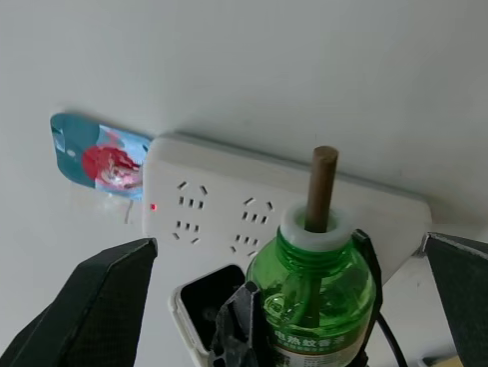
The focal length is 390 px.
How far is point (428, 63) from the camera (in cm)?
18.6
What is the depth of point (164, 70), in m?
0.21
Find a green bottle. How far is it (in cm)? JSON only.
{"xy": [314, 282], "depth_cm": 10.4}
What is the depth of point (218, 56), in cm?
19.9
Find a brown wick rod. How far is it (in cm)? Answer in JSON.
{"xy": [326, 155], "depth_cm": 8.3}
